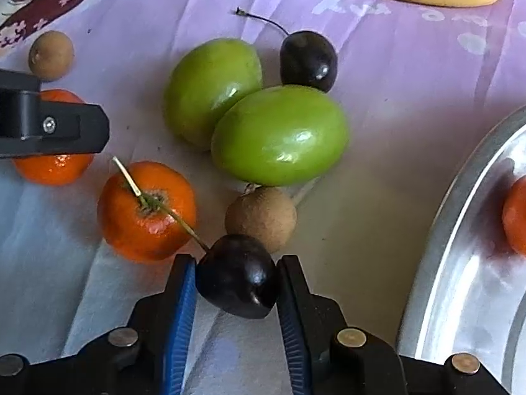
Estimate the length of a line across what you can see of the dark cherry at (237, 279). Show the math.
True span ≈ 2.4 cm
Opposite edges: (221, 308), (260, 241)
Span in pixels = √((260 − 221)² + (308 − 241)²) = 78 px
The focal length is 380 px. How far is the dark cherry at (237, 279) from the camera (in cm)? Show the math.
Depth = focal length × true span ÷ span in pixels = 380 × 2.4 ÷ 78 = 11.7 cm
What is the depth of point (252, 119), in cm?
12.5
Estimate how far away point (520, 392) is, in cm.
10.0
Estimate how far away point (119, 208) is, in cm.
12.6
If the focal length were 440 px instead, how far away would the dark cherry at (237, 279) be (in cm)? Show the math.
Depth = focal length × true span ÷ span in pixels = 440 × 2.4 ÷ 78 = 13.5 cm
